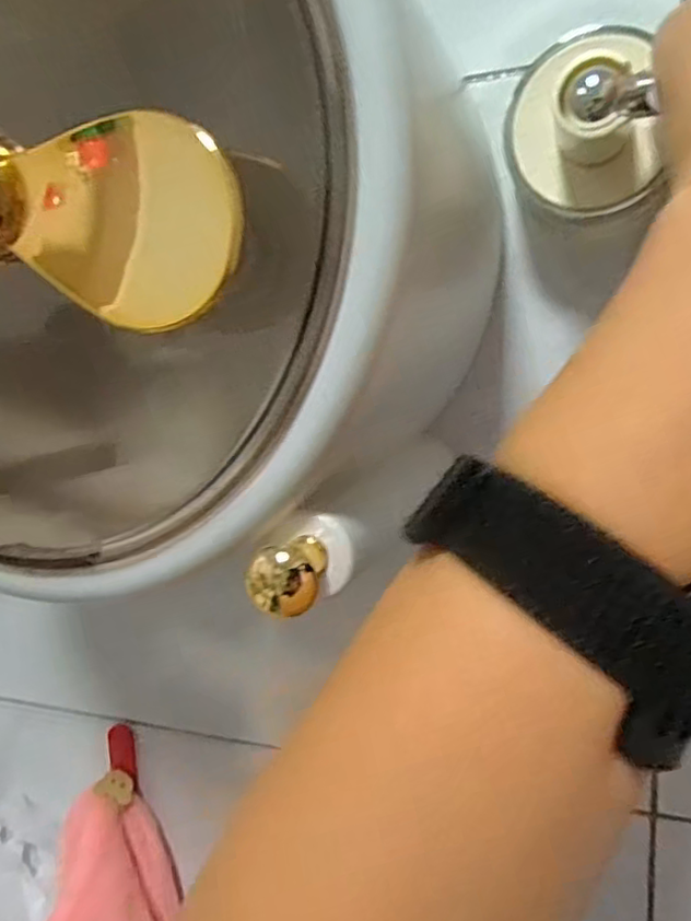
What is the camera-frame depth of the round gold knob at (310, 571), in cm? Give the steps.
Edge pixels: (259, 611), (352, 519)
Actual size parallel to the image plane ≈ 3.2 cm
Apparent size = √((352 − 259)² + (611 − 519)²) = 131 px
Focal length ≈ 680 px
Distance = focal length × actual size ÷ apparent size = 680 × 3.2 ÷ 131 = 16.6 cm
